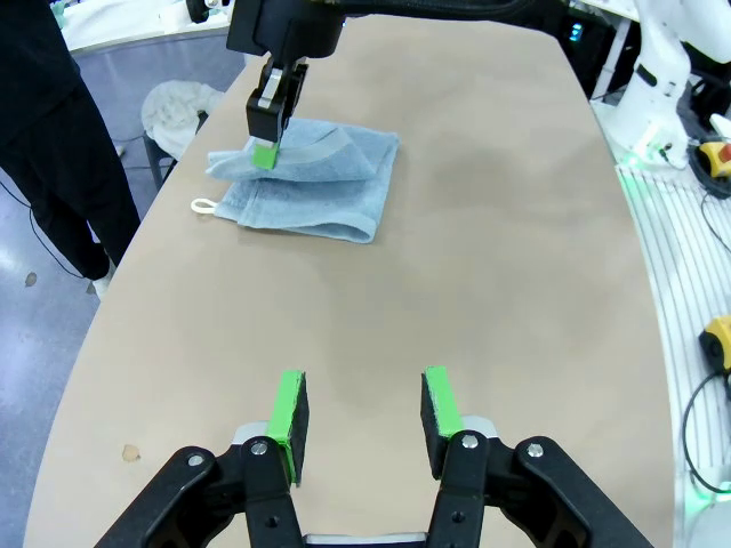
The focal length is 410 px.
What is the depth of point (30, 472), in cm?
101.8
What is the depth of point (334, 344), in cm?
36.3
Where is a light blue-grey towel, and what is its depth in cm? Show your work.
Position in the image: (326, 187)
Edge pixels: (209, 163), (388, 189)
Span in the image = √((388 − 209)² + (189 − 163)²) = 181 px
True span ≈ 20.0 cm
Depth = focal length × true span ÷ span in the image = 410 × 20.0 ÷ 181 = 45.3 cm
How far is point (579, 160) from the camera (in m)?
0.509
